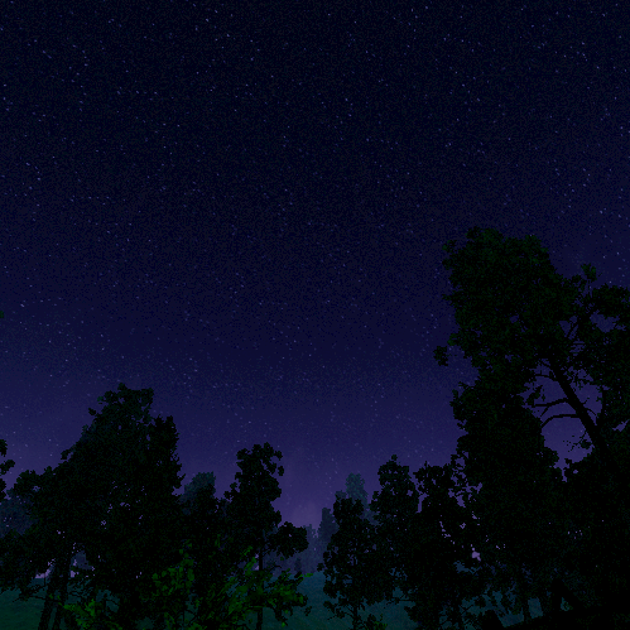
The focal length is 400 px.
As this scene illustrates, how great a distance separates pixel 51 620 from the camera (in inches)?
2798

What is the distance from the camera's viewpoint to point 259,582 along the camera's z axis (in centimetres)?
1599

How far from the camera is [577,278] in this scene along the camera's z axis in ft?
131

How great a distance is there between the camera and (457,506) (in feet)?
132

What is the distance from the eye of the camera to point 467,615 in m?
46.1

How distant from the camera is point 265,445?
183 ft

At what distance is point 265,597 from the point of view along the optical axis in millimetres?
16082
